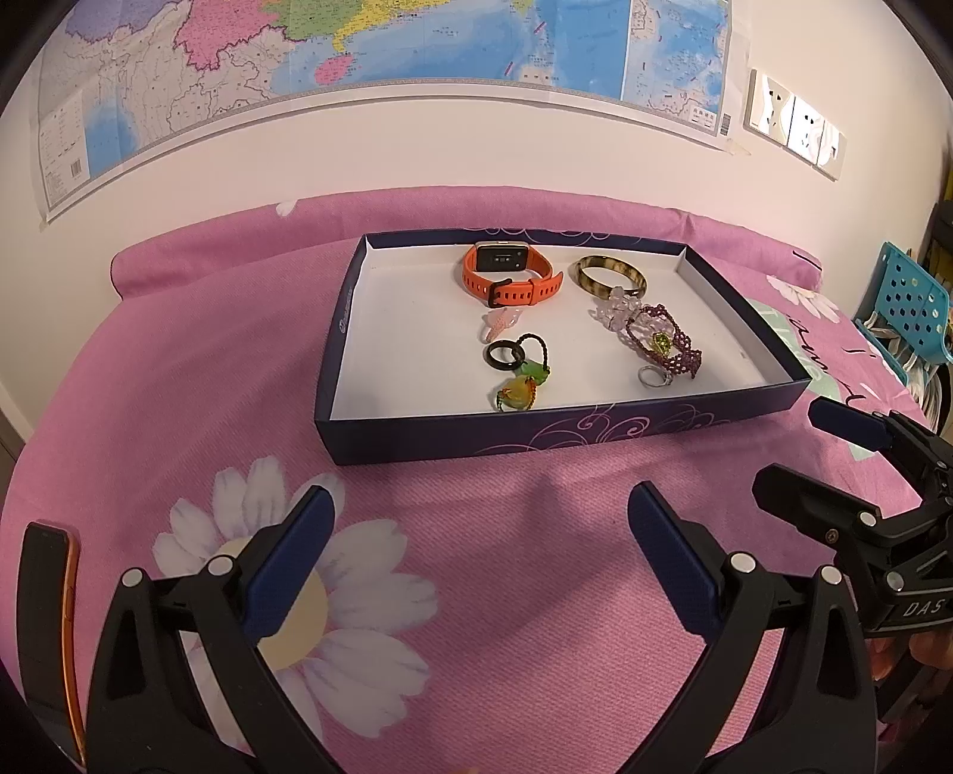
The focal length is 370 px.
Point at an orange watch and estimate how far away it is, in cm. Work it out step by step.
Location: (488, 256)
Edges: (462, 274), (563, 274)
Apparent size = 563 − 462 = 101 px
True size ≈ 7.1 cm
Depth = focal length × true size ÷ apparent size = 370 × 7.1 ÷ 101 = 26.0 cm
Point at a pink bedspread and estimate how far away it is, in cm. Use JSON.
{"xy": [481, 614], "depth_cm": 11.5}
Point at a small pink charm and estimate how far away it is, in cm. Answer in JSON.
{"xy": [501, 318], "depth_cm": 22.6}
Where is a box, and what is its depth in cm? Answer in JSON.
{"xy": [405, 383], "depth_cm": 19.1}
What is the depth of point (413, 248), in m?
0.270
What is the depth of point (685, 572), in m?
0.068
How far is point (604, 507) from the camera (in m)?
0.148
